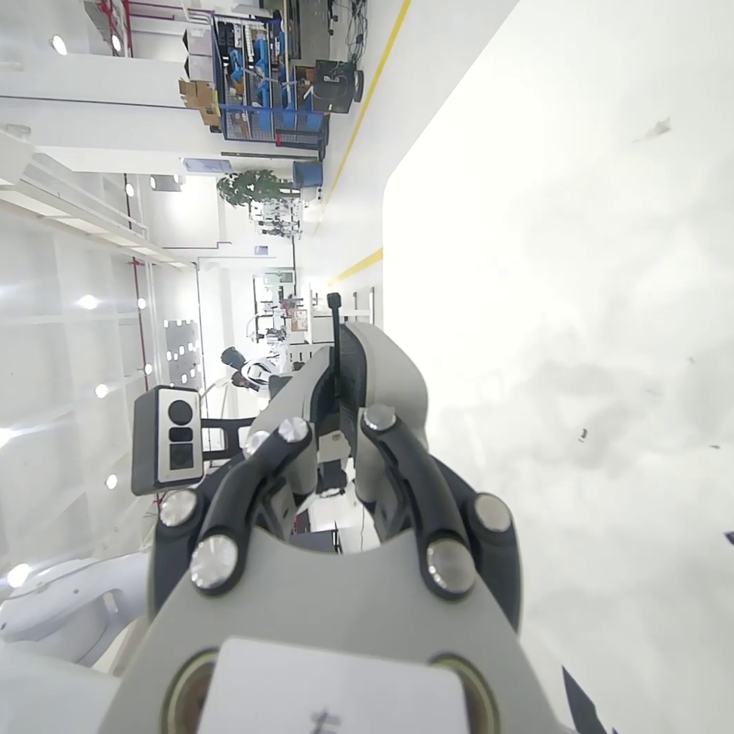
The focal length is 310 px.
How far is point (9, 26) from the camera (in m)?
3.67
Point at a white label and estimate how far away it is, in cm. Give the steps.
Position in the image: (267, 687)
Endpoints: (210, 686), (461, 686)
Apparent size = 461 - 210 = 251 px
Actual size ≈ 3.7 cm
Depth = focal length × actual size / apparent size = 310 × 3.7 / 251 = 4.6 cm
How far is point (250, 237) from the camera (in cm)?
675.6
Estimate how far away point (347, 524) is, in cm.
432.3
